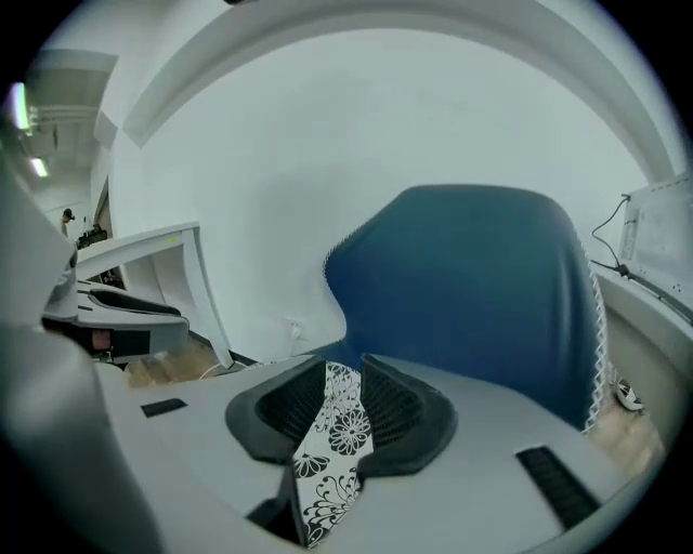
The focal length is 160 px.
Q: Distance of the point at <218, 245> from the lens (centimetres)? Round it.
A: 55 centimetres
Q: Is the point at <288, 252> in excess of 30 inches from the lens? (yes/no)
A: No
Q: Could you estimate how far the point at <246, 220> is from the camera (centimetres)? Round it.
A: 48 centimetres
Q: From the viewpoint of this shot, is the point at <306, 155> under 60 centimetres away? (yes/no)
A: Yes
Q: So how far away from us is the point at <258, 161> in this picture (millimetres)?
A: 399 millimetres
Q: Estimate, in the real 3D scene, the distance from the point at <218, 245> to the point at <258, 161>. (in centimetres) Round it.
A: 36 centimetres
